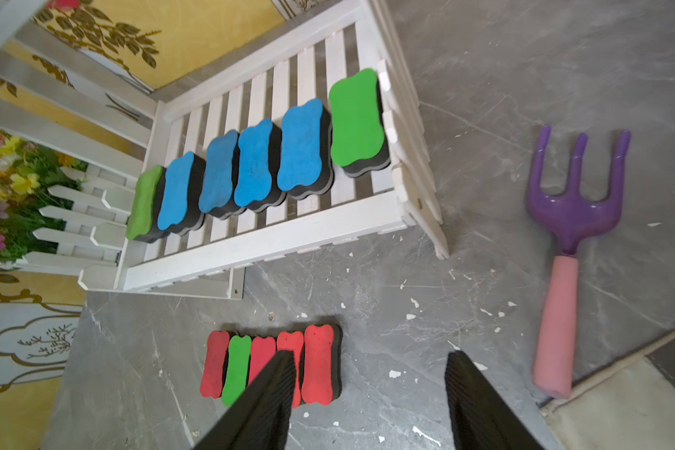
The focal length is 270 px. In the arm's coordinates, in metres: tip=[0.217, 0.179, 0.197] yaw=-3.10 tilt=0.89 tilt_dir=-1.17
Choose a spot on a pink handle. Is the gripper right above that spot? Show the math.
Pink handle: pixel (553, 370)
Going straight down, the gripper lands at: (447, 336)
Gap right in the image ≈ 0.079 m
Gap up in the image ≈ -0.019 m
Image right, in the arm's axes = (cos(yaw), sin(yaw)) = (cos(-3.10), sin(-3.10)) = (-0.999, -0.042)
Image up, in the arm's axes = (-sin(yaw), cos(yaw)) = (0.042, -0.999)
Move = gap right × image right + gap up × image up = 0.079 × (-0.999, -0.042) + (-0.019) × (0.042, -0.999) = (-0.080, 0.016) m
New position = tip + move = (0.217, 0.179) + (-0.080, 0.016) = (0.137, 0.195) m
Distance to move = √((-0.080)² + 0.016²) = 0.082 m
Lined up (within 0.02 m)? 0.082 ≥ 0.02, so no
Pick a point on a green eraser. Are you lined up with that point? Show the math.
Green eraser: pixel (142, 230)
Going straight down, the gripper lands at: (447, 336)
Gap right in the image ≈ -0.249 m
Gap up in the image ≈ 0.084 m
Image right, in the arm's axes = (cos(yaw), sin(yaw)) = (cos(-3.10), sin(-3.10)) = (-0.999, -0.042)
Image up, in the arm's axes = (-sin(yaw), cos(yaw)) = (0.042, -0.999)
Move = gap right × image right + gap up × image up = -0.249 × (-0.999, -0.042) + 0.084 × (0.042, -0.999) = (0.252, -0.073) m
New position = tip + move = (0.217, 0.179) + (0.252, -0.073) = (0.469, 0.106) m
Distance to move = √(0.252² + (-0.073)²) = 0.262 m
Lined up (within 0.02 m)? 0.262 ≥ 0.02, so no
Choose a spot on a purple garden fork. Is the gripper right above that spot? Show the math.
Purple garden fork: pixel (577, 218)
Going straight down, the gripper lands at: (447, 336)
Gap right in the image ≈ 0.122 m
Gap up in the image ≈ 0.095 m
Image right, in the arm's axes = (cos(yaw), sin(yaw)) = (cos(-3.10), sin(-3.10)) = (-0.999, -0.042)
Image up, in the arm's axes = (-sin(yaw), cos(yaw)) = (0.042, -0.999)
Move = gap right × image right + gap up × image up = 0.122 × (-0.999, -0.042) + 0.095 × (0.042, -0.999) = (-0.118, -0.100) m
New position = tip + move = (0.217, 0.179) + (-0.118, -0.100) = (0.099, 0.079) m
Distance to move = √((-0.118)² + (-0.100)²) = 0.155 m
Lined up (within 0.02 m)? 0.155 ≥ 0.02, so no
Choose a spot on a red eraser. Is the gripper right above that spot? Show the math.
Red eraser: pixel (211, 385)
Going straight down, the gripper lands at: (447, 336)
Gap right in the image ≈ -0.285 m
Gap up in the image ≈ -0.059 m
Image right, in the arm's axes = (cos(yaw), sin(yaw)) = (cos(-3.10), sin(-3.10)) = (-0.999, -0.042)
Image up, in the arm's axes = (-sin(yaw), cos(yaw)) = (0.042, -0.999)
Move = gap right × image right + gap up × image up = -0.285 × (-0.999, -0.042) + (-0.059) × (0.042, -0.999) = (0.282, 0.071) m
New position = tip + move = (0.217, 0.179) + (0.282, 0.071) = (0.499, 0.250) m
Distance to move = √(0.282² + 0.071²) = 0.291 m
Lined up (within 0.02 m)? 0.291 ≥ 0.02, so no
